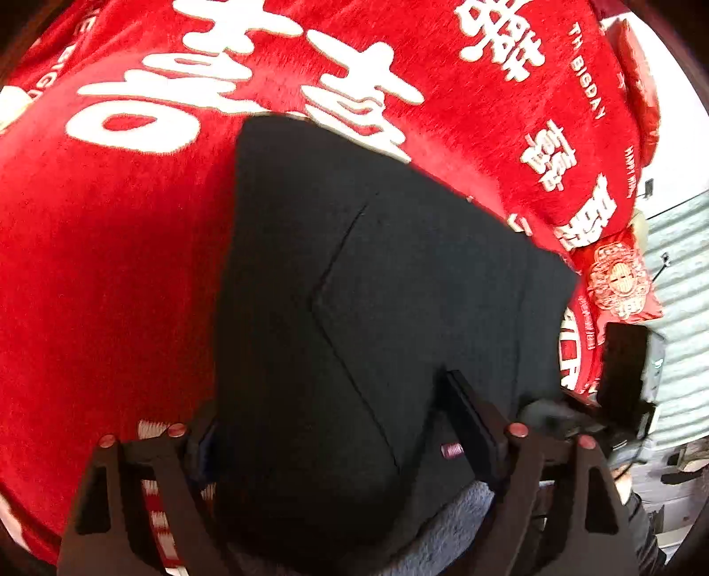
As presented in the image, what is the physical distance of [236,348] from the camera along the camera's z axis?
90 mm

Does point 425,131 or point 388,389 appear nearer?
point 388,389

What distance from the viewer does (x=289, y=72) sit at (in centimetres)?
22.0

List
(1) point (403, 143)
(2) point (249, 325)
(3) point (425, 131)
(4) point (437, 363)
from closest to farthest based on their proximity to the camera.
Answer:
(2) point (249, 325) → (4) point (437, 363) → (1) point (403, 143) → (3) point (425, 131)

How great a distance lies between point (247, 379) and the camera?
0.087m

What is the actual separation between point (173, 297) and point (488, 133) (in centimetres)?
51.0

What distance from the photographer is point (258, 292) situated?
0.097m

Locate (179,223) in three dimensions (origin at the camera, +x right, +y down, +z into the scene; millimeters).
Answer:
(-88, -41, 119)

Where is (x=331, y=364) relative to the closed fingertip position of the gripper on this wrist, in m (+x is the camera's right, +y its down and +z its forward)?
(-0.006, -0.013, -0.034)

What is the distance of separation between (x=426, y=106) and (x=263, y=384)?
405 millimetres

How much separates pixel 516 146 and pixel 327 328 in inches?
21.97

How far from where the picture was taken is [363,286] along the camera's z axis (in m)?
0.109

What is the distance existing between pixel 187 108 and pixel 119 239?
120 millimetres

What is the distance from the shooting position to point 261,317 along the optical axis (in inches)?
3.70

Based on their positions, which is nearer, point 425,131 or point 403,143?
point 403,143

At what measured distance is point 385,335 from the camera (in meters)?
0.109

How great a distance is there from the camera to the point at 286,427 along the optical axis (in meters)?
0.085

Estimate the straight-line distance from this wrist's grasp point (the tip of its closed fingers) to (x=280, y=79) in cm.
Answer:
28.7

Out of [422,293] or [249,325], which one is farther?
[422,293]

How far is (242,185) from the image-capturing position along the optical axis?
0.355ft

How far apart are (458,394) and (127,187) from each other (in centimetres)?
19.7

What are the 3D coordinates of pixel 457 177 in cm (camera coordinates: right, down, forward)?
(15.1, -17.4, 33.0)

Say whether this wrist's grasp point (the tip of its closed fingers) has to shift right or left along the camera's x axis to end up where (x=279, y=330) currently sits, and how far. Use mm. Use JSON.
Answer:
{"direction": "left", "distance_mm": 24}

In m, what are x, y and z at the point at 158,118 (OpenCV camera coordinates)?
(-0.134, -0.130, 0.124)

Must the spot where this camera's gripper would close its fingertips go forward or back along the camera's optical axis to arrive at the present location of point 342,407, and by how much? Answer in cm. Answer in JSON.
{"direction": "back", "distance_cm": 3.7}

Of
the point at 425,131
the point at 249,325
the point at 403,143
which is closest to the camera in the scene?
the point at 249,325

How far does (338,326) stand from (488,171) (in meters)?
0.516
